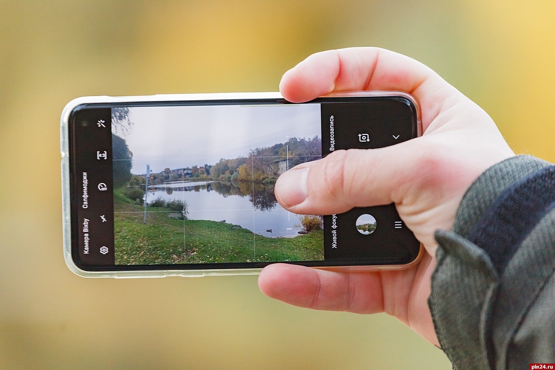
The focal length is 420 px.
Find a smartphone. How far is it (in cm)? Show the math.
Location: (222, 183)
Edges: (64, 188), (419, 133)
Apparent size = √((419 − 64)² + (188 − 133)²) = 359 px
Physical size ≈ 14.6 cm
Distance = focal length × physical size / apparent size = 420 × 14.6 / 359 = 17.1 cm
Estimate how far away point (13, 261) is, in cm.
22.9
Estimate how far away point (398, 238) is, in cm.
17.0
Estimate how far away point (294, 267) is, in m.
0.174
